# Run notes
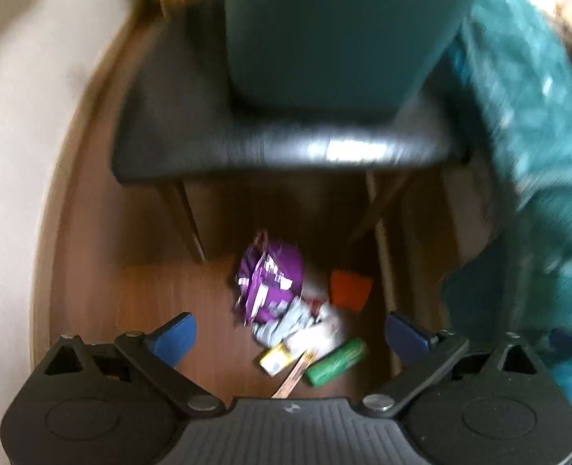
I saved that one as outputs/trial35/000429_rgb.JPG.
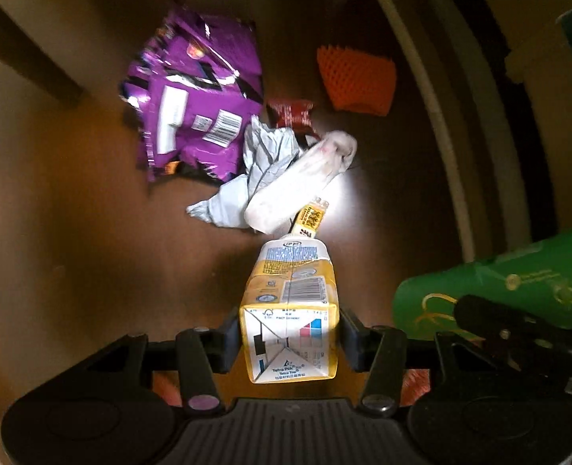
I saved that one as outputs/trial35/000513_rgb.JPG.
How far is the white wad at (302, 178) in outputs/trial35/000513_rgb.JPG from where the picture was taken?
11.1 inches
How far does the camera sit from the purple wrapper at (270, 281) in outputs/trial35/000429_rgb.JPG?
24.9 inches
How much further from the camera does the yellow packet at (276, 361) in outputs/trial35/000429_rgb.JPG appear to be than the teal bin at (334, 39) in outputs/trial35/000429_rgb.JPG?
16.9 inches
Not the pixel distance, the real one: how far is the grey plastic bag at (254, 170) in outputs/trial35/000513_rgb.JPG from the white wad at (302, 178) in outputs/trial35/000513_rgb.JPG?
1.8 inches
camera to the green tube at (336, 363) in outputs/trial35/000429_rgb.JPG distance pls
24.1 inches
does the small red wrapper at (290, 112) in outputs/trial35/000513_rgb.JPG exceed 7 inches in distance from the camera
yes
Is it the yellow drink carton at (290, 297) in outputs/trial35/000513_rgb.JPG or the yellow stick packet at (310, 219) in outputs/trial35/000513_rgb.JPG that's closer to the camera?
the yellow drink carton
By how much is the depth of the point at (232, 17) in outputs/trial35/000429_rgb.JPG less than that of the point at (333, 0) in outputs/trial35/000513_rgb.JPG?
5.0 inches
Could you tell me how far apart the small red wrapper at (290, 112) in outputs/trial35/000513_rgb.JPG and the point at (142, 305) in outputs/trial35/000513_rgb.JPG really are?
10.6 inches
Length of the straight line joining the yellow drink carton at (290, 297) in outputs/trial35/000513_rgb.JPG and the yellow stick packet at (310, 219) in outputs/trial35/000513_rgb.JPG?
7.1 inches
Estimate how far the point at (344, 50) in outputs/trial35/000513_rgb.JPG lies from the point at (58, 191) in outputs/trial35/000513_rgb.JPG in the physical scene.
15.4 inches
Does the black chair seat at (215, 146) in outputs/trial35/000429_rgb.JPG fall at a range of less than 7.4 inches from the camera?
no
